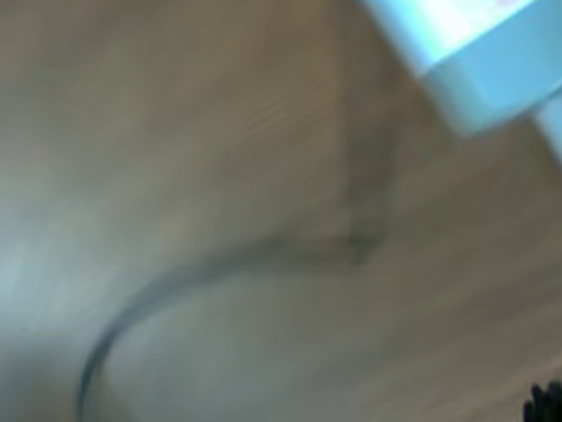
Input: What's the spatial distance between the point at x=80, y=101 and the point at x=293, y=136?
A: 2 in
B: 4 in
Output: B
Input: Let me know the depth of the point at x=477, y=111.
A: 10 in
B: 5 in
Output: A
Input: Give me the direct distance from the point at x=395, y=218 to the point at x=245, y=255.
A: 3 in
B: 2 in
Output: A
